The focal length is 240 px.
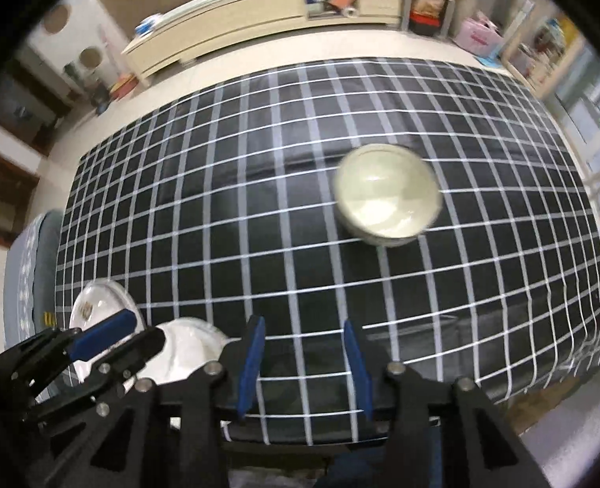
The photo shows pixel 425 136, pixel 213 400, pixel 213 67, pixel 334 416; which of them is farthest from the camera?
pixel 213 67

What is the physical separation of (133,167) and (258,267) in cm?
37.8

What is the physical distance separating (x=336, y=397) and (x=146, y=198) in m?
0.454

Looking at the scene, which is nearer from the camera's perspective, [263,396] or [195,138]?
[263,396]

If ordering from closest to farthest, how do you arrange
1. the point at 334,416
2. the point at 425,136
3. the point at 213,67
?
the point at 334,416 → the point at 425,136 → the point at 213,67

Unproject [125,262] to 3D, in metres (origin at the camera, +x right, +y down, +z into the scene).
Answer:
(-0.320, 0.028, 0.354)

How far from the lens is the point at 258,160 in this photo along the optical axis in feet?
1.173

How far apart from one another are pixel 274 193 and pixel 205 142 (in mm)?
184

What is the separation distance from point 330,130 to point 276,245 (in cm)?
20.3

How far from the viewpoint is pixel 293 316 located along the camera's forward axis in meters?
0.293

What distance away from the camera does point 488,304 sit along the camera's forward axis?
0.254m

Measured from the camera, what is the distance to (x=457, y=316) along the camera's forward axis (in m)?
0.259

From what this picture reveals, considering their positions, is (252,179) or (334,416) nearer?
(334,416)

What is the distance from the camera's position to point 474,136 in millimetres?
317

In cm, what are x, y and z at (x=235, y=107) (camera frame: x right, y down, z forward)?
(-12.3, -26.6, 39.9)

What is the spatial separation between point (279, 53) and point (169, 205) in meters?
0.424

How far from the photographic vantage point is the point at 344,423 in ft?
0.808

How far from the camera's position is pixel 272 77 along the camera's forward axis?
0.408 m

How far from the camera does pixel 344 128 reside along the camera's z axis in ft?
1.150

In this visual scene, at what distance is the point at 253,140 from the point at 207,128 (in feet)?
0.365

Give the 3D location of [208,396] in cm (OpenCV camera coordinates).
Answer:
(-3.1, 5.0, 6.4)

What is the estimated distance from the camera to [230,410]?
0.207 ft

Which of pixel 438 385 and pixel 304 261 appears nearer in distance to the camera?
pixel 438 385
